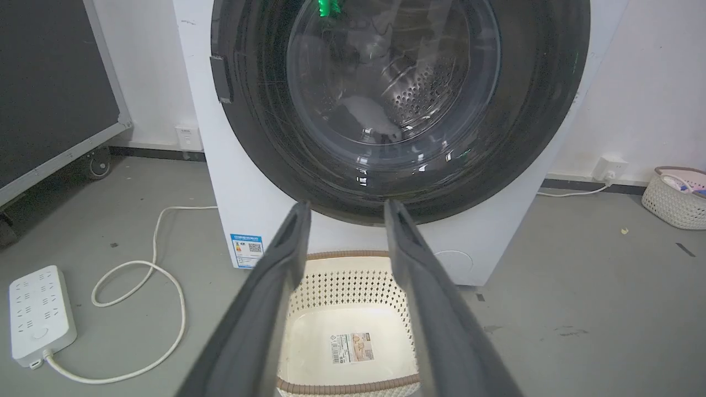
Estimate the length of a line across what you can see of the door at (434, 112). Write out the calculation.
True size ≈ 48.0 cm
Opposite edges: (225, 112), (567, 112)
Size in the image = 567 - 225 = 342 px
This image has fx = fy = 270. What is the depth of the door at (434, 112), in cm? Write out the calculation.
Distance from the camera = focal length · true size / size in the image = 270 · 48.0 / 342 = 37.9 cm
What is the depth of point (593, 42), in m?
0.35
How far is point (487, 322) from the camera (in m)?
0.60
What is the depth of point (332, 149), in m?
0.47
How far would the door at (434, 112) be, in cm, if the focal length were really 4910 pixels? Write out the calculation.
Distance from the camera = focal length · true size / size in the image = 4910 · 48.0 / 342 = 689.1 cm
